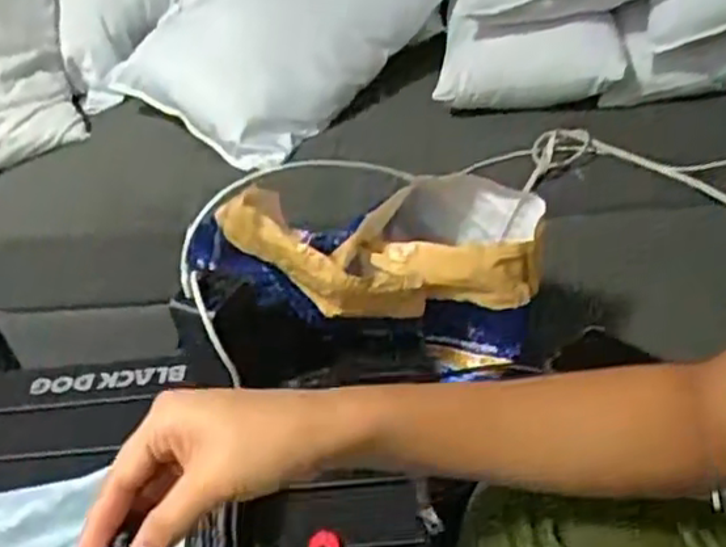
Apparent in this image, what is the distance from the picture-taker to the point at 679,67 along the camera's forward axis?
1070 mm

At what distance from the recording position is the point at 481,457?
0.417m

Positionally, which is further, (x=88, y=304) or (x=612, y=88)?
(x=88, y=304)

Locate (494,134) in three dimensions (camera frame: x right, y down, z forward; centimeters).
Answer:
(19.4, -20.5, 120.7)

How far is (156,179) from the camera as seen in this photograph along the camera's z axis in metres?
1.195

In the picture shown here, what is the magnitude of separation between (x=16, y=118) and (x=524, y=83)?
758mm

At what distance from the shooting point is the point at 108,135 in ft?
4.088

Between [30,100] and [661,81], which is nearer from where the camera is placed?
[661,81]

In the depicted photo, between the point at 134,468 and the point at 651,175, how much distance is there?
786mm

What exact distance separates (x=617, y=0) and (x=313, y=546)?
31.47 inches

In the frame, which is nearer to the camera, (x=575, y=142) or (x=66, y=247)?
(x=575, y=142)

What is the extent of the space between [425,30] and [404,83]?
0.090m

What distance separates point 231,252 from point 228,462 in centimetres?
38.0

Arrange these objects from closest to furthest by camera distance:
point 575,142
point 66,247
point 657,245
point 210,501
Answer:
point 210,501 < point 657,245 < point 575,142 < point 66,247

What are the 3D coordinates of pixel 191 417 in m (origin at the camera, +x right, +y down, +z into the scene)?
(-0.081, 0.069, 0.395)

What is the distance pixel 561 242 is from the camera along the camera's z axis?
3.152 ft

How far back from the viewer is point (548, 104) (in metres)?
1.174

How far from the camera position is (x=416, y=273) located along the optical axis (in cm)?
69.9

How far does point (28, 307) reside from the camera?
1.229 metres

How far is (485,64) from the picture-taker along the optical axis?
1.121 metres

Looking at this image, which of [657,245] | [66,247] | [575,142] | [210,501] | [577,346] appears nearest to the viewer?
[210,501]

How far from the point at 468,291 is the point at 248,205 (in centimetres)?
20.2

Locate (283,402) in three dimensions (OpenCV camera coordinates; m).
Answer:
(-0.038, 0.062, 0.403)
